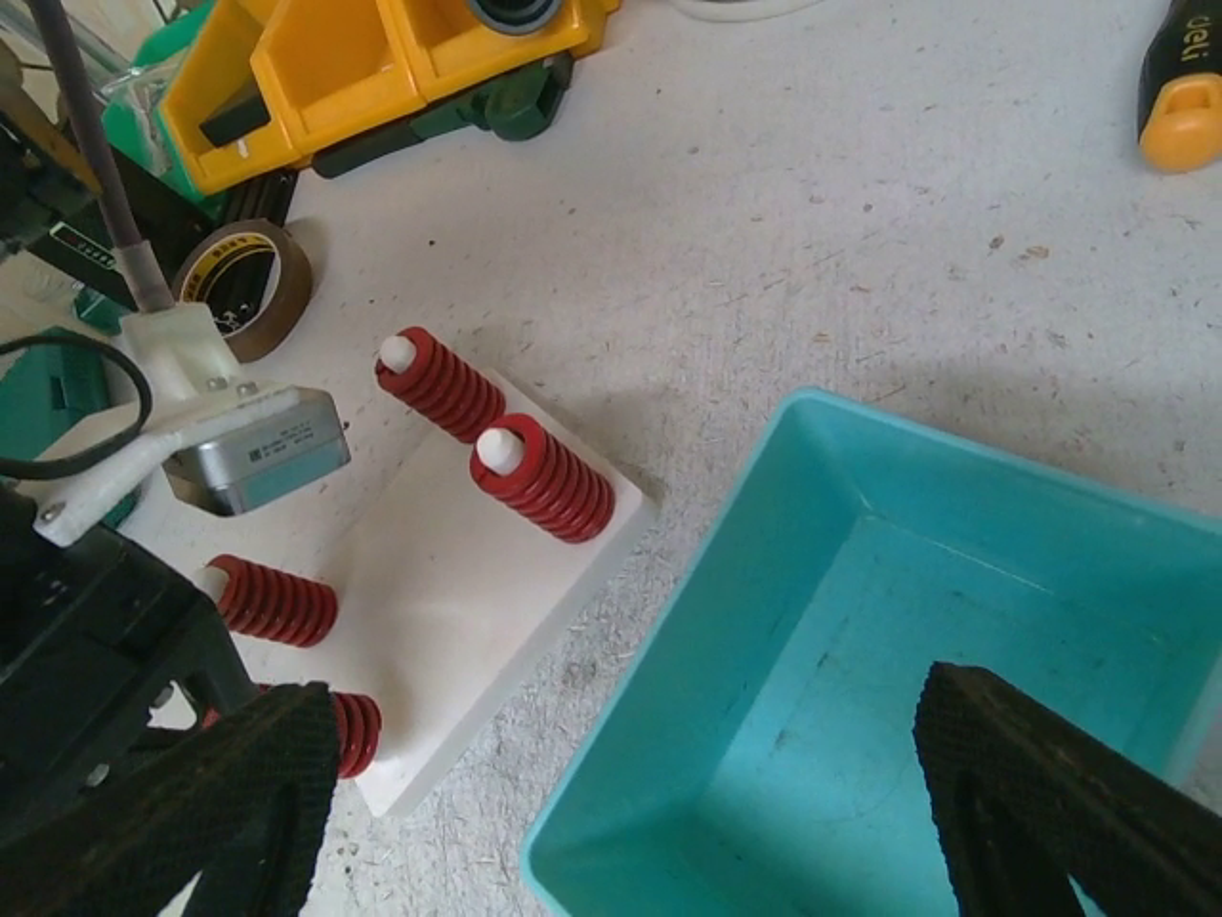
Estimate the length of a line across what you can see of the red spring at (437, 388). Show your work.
True size: about 2.7 cm
Opposite edges: (420, 411), (460, 360)
Apparent size = sqrt((460 - 420)^2 + (411 - 360)^2) = 65 px
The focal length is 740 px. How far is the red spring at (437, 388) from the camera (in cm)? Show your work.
Depth = focal length * true size / apparent size = 740 * 2.7 / 65 = 30.7 cm
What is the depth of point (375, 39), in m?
0.566
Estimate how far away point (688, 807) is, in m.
0.231
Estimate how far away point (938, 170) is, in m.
0.291
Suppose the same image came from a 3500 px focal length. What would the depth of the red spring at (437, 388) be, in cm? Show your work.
Depth = focal length * true size / apparent size = 3500 * 2.7 / 65 = 145.4 cm
